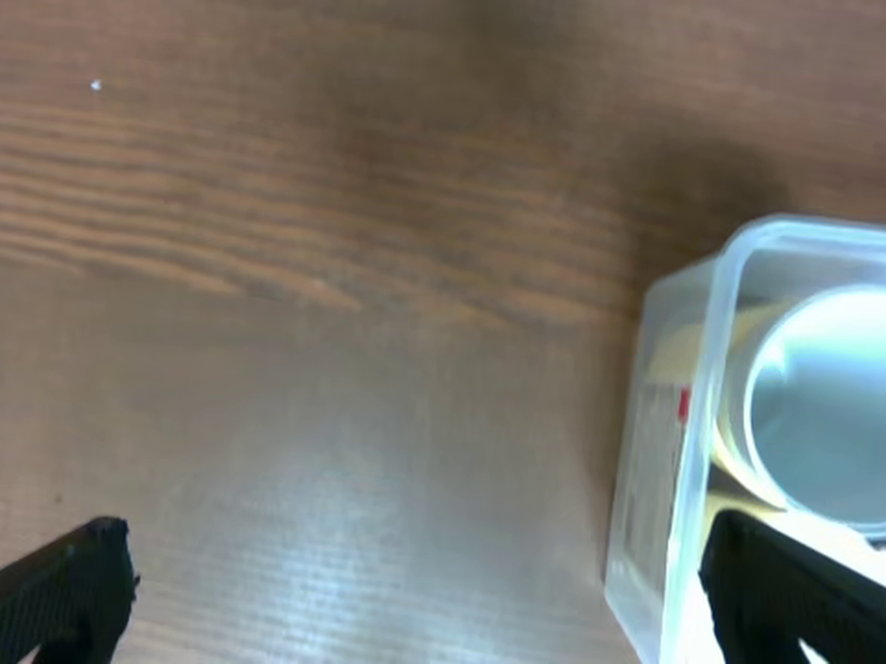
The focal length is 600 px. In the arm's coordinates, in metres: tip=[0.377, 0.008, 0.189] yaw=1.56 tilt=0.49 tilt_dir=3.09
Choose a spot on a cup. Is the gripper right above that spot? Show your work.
Cup: at (853, 393)
Going straight down, the gripper lands at: (394, 414)
Error right in the image ~ 0.175 m
Error up in the image ~ 0.016 m
Image right, in the arm's axes = (cos(yaw), sin(yaw)) = (cos(1.56), sin(1.56)) = (0.011, 1.000)
Image up, in the arm's axes = (-sin(yaw), cos(yaw)) = (-1.000, 0.011)
Move = error right * image right + error up * image up = 0.175 * (0.011, 1.000) + 0.016 * (-1.000, 0.011) = (-0.014, 0.175) m
Target = tip + move = (0.377, 0.008) + (-0.014, 0.175) = (0.363, 0.183) m
Distance to move = sqrt((-0.014)**2 + 0.175**2) = 0.176 m
Lined up (within 0.02 m)? 0.176 >= 0.02, so no
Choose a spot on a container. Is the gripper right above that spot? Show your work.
Container: at (792, 257)
Going straight down, the gripper lands at: (394, 414)
Error right in the image ~ 0.139 m
Error up in the image ~ 0.066 m
Image right, in the arm's axes = (cos(yaw), sin(yaw)) = (cos(1.56), sin(1.56)) = (0.011, 1.000)
Image up, in the arm's axes = (-sin(yaw), cos(yaw)) = (-1.000, 0.011)
Move = error right * image right + error up * image up = 0.139 * (0.011, 1.000) + 0.066 * (-1.000, 0.011) = (-0.064, 0.140) m
Target = tip + move = (0.377, 0.008) + (-0.064, 0.140) = (0.313, 0.148) m
Distance to move = sqrt((-0.064)**2 + 0.140**2) = 0.154 m
Lined up (within 0.02 m)? 0.154 >= 0.02, so no
